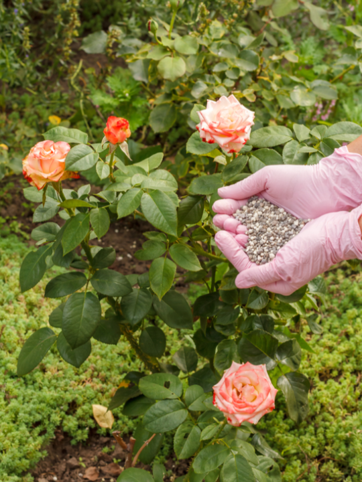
Query: I'm about to grab the green leaf at (80, 318). How wide is it? Round it. Reply in plain English.
Result: Edge to edge, the green leaf at (80, 318) spans 5 cm.
Query: I'm about to grab the orange rose bloom at (47, 163). How wide is it? Round it. Reply in plain English.
Result: Edge to edge, the orange rose bloom at (47, 163) spans 7 cm.
Query: I'm about to grab the pink rose bloom at (245, 393). How wide is it? Round it. Reply in plain English.
Result: Edge to edge, the pink rose bloom at (245, 393) spans 9 cm.
Query: Along its longest axis, how long is the green leaf at (80, 318)? Round it. Reply in plain English.
Result: Along its longest axis, the green leaf at (80, 318) measures 8 cm.
